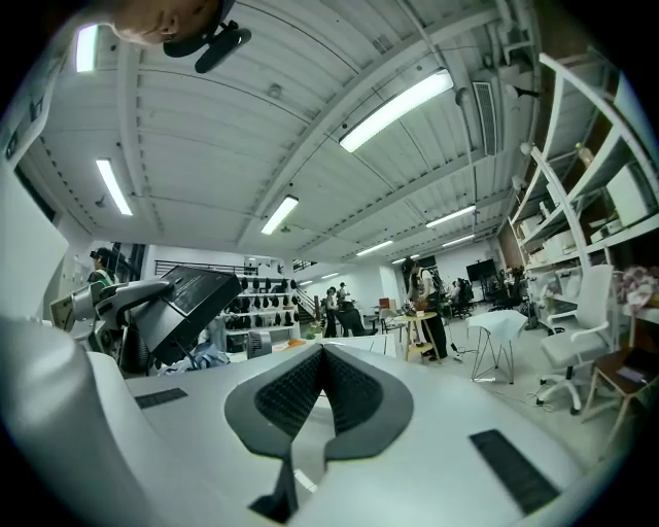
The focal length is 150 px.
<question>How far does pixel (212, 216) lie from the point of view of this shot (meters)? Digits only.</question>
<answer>2.7</answer>
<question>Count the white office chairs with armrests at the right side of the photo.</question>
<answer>One</answer>
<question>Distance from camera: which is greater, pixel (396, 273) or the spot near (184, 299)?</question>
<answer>pixel (396, 273)</answer>
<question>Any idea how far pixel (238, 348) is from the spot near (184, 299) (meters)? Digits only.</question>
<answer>3.8</answer>
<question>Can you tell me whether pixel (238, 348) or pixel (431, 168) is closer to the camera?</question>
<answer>pixel (431, 168)</answer>
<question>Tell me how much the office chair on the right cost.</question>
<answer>The photo can't show what the chair cost, so I can't tell.</answer>
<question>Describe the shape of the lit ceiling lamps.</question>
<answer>They are long, narrow rectangles.</answer>
